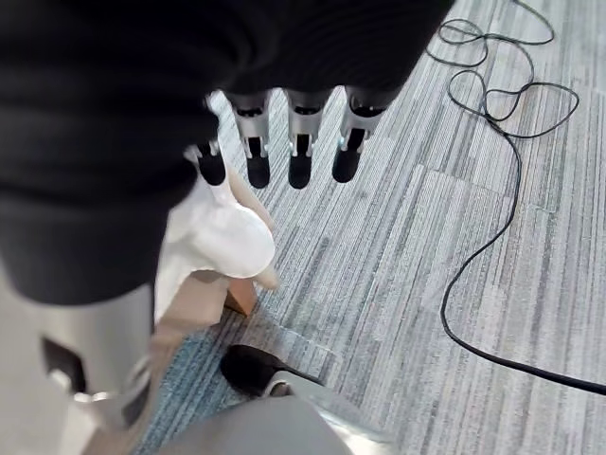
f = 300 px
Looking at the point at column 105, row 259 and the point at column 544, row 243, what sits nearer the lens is the point at column 105, row 259.
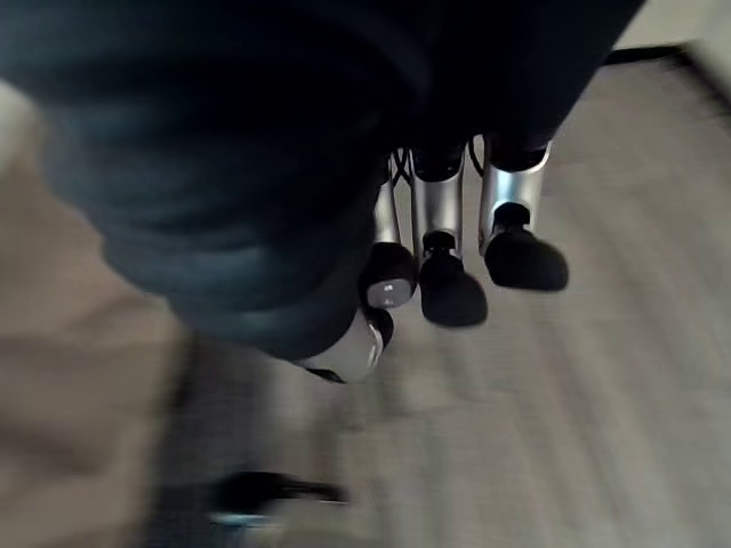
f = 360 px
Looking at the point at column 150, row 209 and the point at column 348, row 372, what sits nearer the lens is the point at column 150, row 209.
